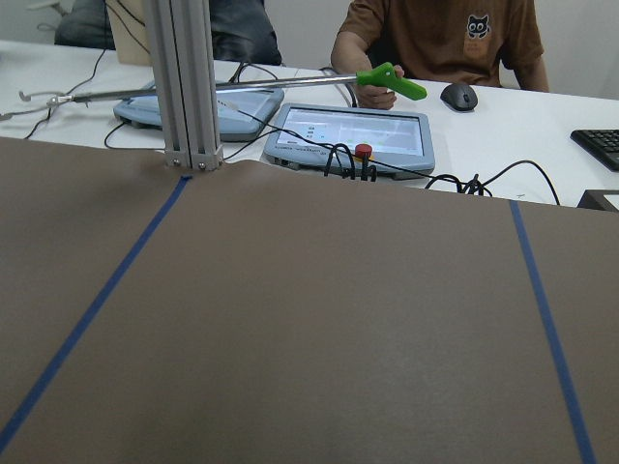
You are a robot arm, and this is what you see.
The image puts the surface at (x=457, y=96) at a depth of 1018mm.
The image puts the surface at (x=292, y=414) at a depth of 323mm.
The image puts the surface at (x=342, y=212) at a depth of 518mm.
